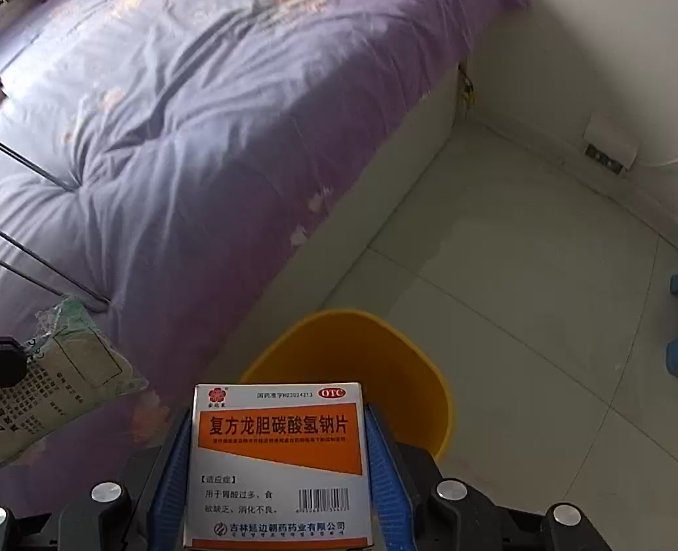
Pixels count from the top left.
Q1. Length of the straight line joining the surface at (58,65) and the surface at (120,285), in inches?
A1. Approximately 31 in.

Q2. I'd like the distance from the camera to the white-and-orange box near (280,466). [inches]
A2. The white-and-orange box near (280,466) sits about 4 in away.

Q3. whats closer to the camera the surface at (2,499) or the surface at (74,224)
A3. It's the surface at (2,499).

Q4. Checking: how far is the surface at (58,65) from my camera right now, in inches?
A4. Looks like 28 in.

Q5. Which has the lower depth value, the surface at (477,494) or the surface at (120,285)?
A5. That's the surface at (477,494).

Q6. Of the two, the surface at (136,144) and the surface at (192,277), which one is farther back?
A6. The more distant is the surface at (136,144).

